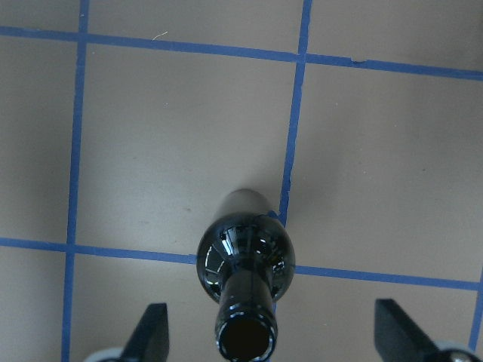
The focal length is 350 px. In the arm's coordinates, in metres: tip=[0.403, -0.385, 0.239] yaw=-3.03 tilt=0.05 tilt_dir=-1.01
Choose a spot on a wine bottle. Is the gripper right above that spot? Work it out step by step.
Wine bottle: pixel (241, 254)
Going straight down, the gripper lands at: (267, 293)
Gap right in the picture ≈ -0.015 m
Gap up in the picture ≈ 0.007 m
Picture right, in the arm's axes = (cos(yaw), sin(yaw)) = (cos(-3.03), sin(-3.03)) = (-0.994, -0.111)
Picture up, in the arm's axes = (-sin(yaw), cos(yaw)) = (0.111, -0.994)
Move = gap right · picture right + gap up · picture up = -0.015 · (-0.994, -0.111) + 0.007 · (0.111, -0.994) = (0.016, -0.005) m
Target = tip + move = (0.403, -0.385) + (0.016, -0.005) = (0.419, -0.390) m
Length of the move = √(0.016² + (-0.005)²) = 0.017 m
Lined up (within 0.02 m)? 0.017 < 0.02, so yes
